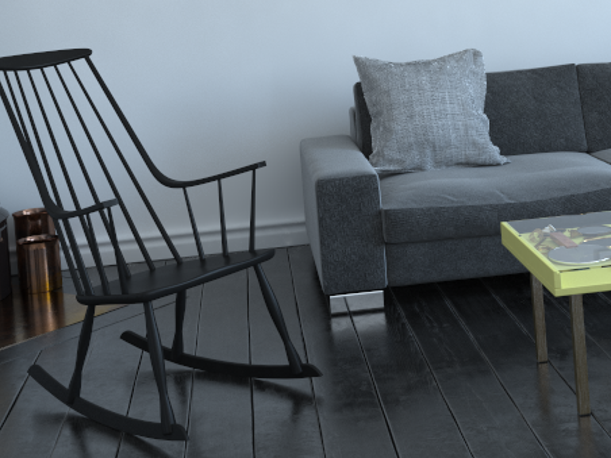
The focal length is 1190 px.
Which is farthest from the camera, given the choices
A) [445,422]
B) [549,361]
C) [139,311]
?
[139,311]

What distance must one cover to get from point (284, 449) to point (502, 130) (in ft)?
6.94

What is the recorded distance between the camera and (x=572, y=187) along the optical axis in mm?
4229

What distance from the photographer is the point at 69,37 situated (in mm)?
5130

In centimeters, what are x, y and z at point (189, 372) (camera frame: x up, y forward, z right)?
(-42, 383, -35)

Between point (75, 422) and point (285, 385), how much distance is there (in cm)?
59

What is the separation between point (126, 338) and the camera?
13.1ft

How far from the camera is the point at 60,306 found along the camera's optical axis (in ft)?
15.5

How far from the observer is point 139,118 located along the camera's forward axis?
522 centimetres

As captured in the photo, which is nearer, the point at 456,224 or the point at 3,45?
the point at 456,224

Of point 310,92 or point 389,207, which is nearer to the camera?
point 389,207

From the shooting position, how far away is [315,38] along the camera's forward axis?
5.19 metres

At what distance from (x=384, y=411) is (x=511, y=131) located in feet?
6.11

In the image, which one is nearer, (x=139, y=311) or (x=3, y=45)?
(x=139, y=311)

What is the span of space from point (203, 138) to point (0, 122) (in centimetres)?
86

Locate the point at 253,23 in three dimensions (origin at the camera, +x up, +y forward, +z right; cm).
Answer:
(89, 516, -23)

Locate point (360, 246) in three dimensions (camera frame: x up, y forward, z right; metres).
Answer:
(-0.06, 4.20, 0.19)

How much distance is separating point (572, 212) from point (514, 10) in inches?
54.1

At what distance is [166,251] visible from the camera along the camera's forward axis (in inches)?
209

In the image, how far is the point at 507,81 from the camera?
490 centimetres

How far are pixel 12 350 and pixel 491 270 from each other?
5.40 feet

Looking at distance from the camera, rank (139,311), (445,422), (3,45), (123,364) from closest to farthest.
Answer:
(445,422)
(123,364)
(139,311)
(3,45)

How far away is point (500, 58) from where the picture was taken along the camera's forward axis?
5259 mm
